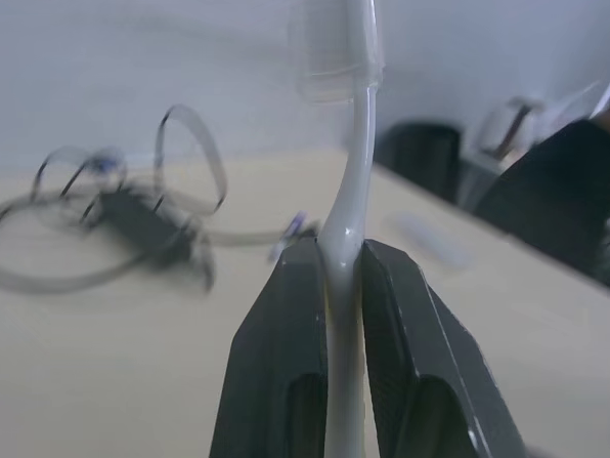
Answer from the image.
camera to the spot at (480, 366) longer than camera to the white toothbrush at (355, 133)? Nope
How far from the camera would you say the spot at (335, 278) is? It's roughly 9.1 centimeters from the lens.
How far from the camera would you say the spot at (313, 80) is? Estimated at 12.8 centimeters.
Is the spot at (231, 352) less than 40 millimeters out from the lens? Nope
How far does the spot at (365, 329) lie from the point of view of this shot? About 7.9 centimeters.
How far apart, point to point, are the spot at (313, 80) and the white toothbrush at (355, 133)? Roughly 2.6 centimeters in a straight line.
